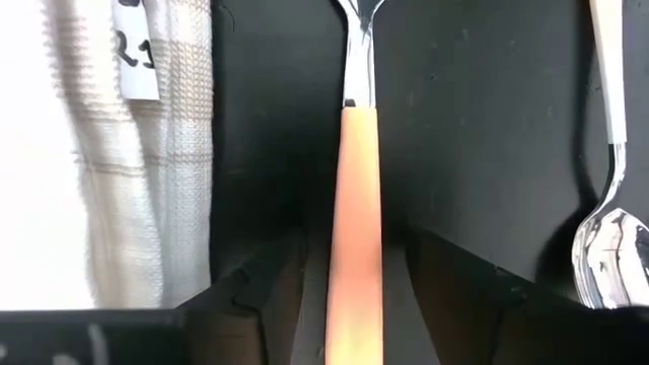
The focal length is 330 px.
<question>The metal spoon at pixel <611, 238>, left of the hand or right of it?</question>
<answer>Right, that's it.</answer>
